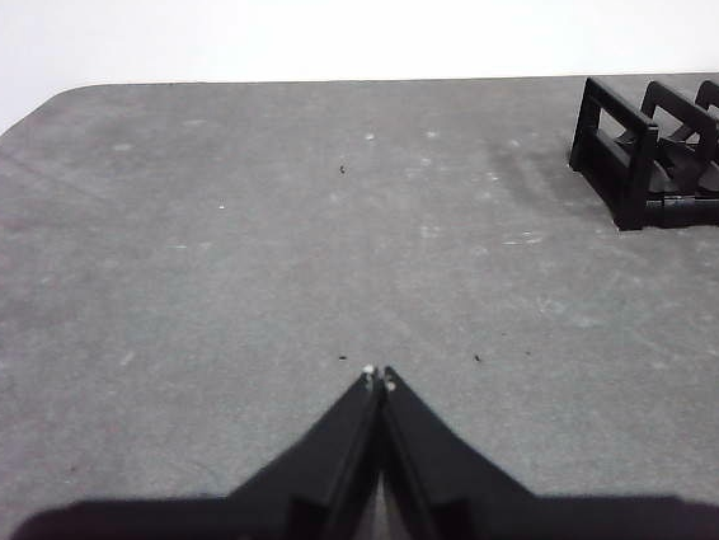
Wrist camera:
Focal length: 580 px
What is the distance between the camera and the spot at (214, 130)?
0.605 m
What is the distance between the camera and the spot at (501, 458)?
0.256 m
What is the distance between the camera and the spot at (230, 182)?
0.500 m
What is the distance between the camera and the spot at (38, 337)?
0.333 m
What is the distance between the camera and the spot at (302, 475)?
0.084 m
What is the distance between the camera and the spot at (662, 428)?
0.266 m
